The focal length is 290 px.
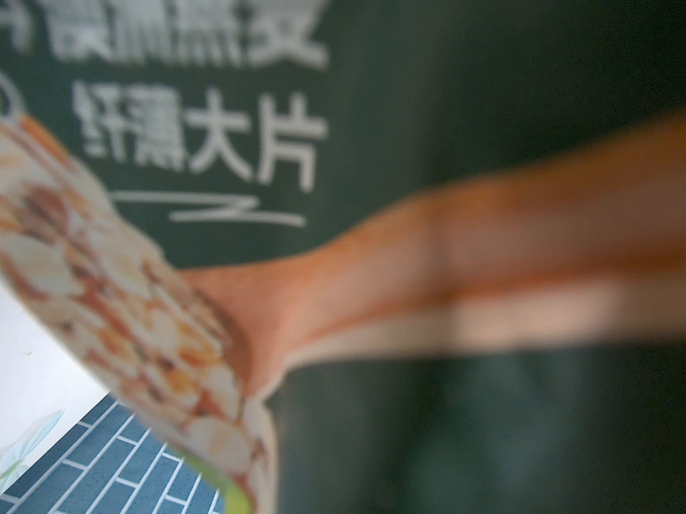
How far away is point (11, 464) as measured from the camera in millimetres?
348

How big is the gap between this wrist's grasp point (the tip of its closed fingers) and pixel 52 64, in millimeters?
111

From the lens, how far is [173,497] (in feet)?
1.66

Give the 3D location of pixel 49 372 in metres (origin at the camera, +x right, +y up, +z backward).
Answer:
(-0.345, -0.126, -0.332)

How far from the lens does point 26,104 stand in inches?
2.38

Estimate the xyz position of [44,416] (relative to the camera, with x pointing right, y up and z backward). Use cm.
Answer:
(-38.8, -19.3, -36.6)

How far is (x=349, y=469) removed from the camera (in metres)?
0.07

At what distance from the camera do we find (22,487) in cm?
41.6

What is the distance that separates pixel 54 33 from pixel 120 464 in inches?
27.21

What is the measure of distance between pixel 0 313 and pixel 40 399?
18.0cm

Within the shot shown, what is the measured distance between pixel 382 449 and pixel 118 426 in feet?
2.37

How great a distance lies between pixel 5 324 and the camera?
0.795 ft

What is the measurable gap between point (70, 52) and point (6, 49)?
0.041ft

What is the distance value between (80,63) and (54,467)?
0.68 meters

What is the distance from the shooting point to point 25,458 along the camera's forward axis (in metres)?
0.37

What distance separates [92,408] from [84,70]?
72.6 cm

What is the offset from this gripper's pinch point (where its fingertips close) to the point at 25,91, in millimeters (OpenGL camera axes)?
(-65, 85, 34)

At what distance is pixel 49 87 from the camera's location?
0.191ft

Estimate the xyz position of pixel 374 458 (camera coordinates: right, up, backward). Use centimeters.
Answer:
(0.8, -4.6, -6.9)

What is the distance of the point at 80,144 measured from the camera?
0.204ft
